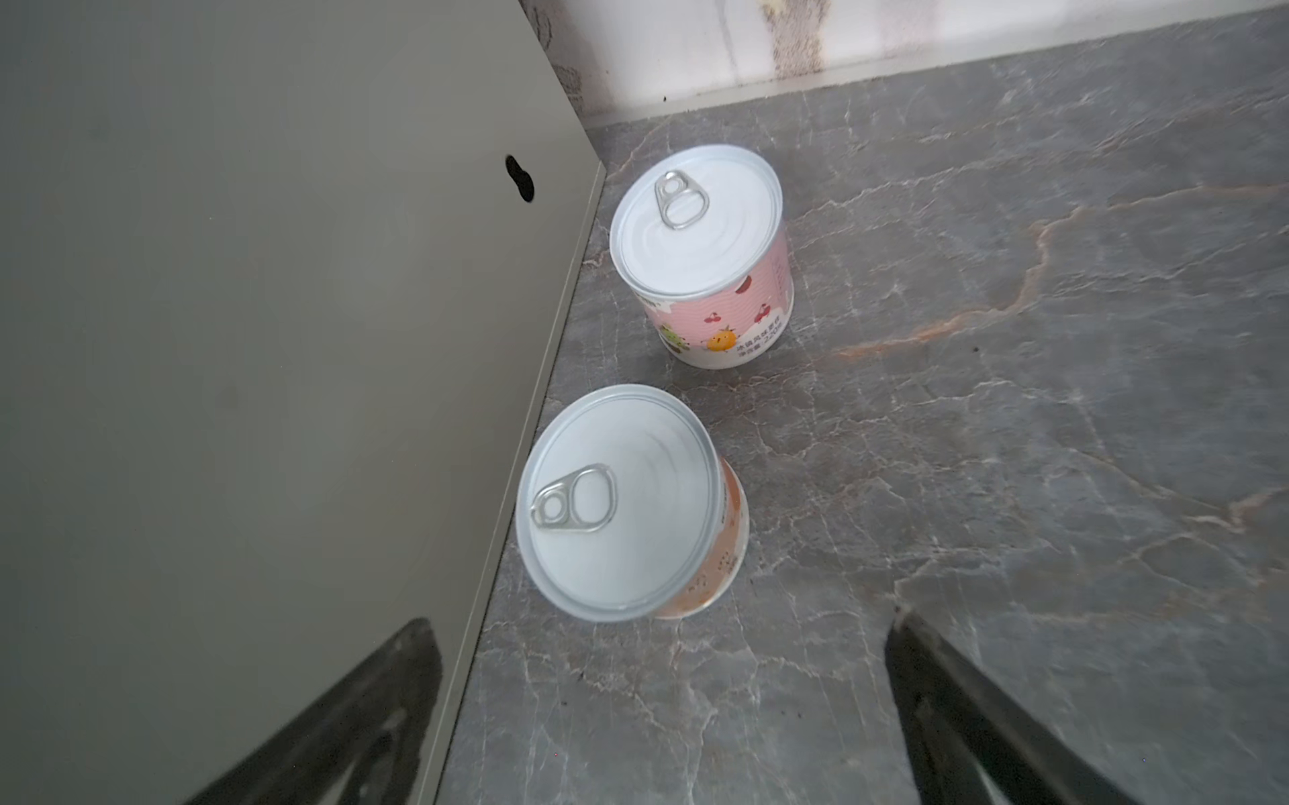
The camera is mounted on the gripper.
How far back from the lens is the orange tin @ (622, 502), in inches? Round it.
6 in.

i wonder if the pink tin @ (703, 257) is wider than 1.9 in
Yes.

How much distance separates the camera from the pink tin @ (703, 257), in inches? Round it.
7 in.

